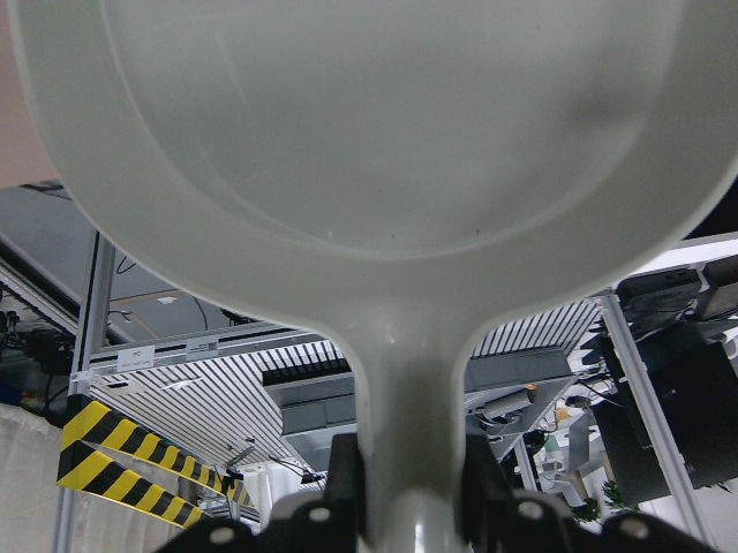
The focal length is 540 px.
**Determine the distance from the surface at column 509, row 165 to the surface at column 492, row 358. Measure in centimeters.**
123.4 centimetres.

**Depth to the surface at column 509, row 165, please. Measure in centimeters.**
20.3 centimetres.

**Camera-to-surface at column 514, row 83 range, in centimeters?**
20.0 centimetres.

